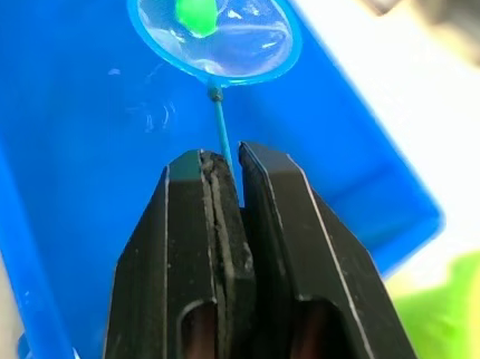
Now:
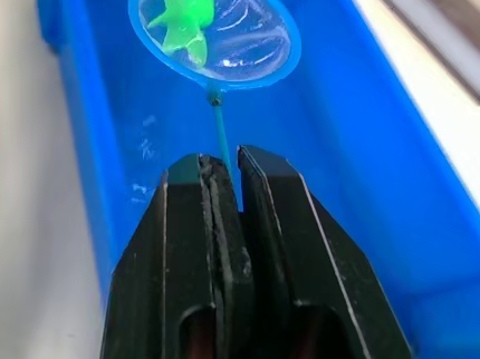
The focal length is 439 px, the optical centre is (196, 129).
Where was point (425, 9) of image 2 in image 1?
out of view
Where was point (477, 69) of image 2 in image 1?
out of view
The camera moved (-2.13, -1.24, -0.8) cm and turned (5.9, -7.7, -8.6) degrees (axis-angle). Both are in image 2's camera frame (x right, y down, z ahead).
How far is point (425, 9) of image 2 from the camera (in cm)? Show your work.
In image 1: out of view, so can't triangulate
Depth by eye ≈ 41.7 cm
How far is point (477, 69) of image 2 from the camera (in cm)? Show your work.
In image 1: out of view, so can't triangulate
Depth by eye ≈ 39.7 cm
